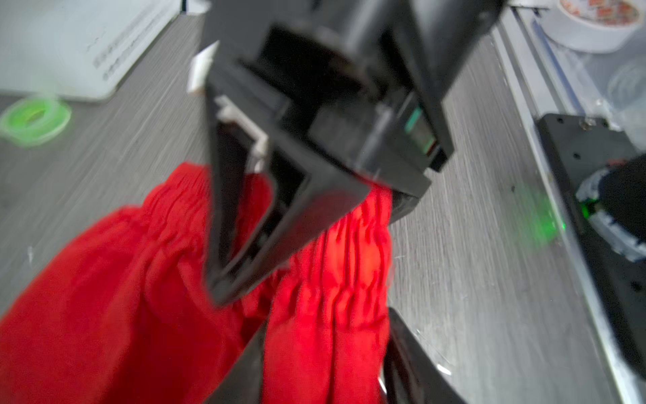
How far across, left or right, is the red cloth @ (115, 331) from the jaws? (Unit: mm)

105mm left

